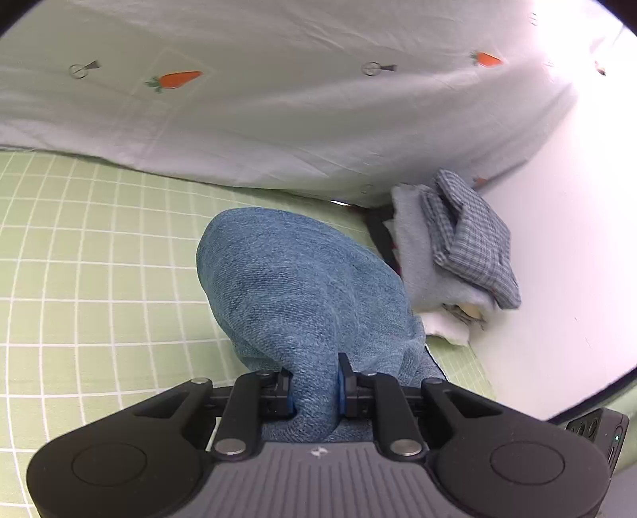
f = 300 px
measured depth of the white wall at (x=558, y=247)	52.2 centimetres
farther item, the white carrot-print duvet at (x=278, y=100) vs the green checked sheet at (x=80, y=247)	the white carrot-print duvet
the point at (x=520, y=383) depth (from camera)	58.6 centimetres
